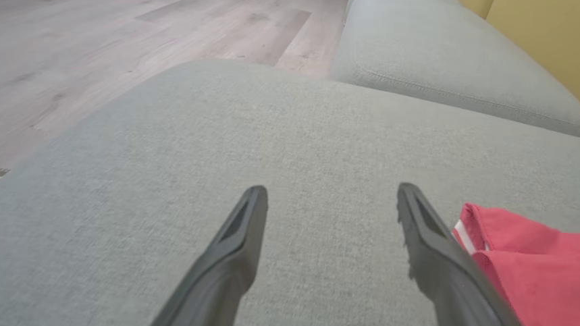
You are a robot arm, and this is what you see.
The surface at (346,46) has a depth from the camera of 76 cm.
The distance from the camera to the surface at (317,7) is 248 cm.
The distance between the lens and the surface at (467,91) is 60 cm.
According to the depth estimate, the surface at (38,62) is 117 cm from the camera.
